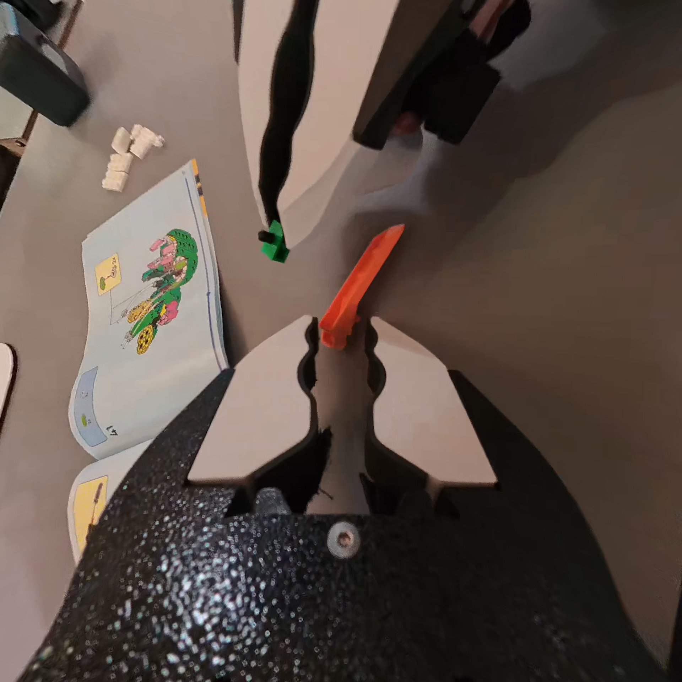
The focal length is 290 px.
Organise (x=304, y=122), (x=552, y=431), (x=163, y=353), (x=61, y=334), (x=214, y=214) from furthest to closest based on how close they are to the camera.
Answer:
(x=61, y=334)
(x=214, y=214)
(x=163, y=353)
(x=552, y=431)
(x=304, y=122)

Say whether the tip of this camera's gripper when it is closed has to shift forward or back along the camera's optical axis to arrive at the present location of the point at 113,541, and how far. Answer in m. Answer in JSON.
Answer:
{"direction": "back", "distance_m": 0.091}

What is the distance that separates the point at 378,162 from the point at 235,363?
0.131 m

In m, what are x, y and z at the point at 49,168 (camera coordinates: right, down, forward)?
(-0.304, -0.180, 0.299)

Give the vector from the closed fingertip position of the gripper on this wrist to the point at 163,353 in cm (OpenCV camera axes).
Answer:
(-11.2, 1.7, 3.7)

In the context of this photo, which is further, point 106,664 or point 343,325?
point 343,325

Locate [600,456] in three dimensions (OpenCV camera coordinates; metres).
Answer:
(0.098, 0.044, 0.109)

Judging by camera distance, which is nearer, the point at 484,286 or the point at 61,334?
the point at 484,286

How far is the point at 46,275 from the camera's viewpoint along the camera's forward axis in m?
0.264

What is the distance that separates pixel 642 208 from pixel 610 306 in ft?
0.142

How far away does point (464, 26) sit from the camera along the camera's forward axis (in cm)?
6.8

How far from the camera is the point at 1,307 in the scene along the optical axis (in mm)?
282

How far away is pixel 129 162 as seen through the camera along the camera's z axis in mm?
248

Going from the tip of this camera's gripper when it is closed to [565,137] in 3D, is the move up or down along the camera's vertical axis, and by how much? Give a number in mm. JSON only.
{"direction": "up", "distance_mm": 84}

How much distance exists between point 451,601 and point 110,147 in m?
0.388

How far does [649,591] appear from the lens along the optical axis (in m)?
0.098

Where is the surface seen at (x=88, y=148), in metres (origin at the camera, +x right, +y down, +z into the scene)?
(-0.246, -0.188, 0.279)

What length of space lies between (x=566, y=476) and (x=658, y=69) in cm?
17.8

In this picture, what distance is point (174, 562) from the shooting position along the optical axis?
47mm

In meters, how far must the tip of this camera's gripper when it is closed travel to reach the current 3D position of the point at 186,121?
0.230

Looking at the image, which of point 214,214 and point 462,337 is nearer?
point 462,337

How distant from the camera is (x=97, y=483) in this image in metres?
0.171

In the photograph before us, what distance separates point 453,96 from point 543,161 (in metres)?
0.070

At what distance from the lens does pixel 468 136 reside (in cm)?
14.9

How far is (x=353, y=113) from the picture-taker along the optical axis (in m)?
0.083

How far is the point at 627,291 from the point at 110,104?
43.2cm

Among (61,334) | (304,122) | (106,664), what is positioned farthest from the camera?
(61,334)
